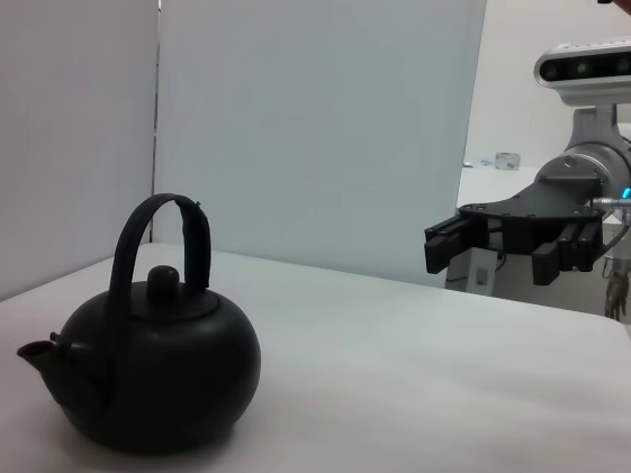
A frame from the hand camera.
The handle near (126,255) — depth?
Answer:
40.8 cm.
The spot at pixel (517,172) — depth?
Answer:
254.1 cm.
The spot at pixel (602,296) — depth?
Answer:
230.3 cm.
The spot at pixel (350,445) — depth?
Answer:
46.1 cm.
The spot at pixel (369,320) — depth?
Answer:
70.0 cm.
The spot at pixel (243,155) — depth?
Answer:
88.2 cm.
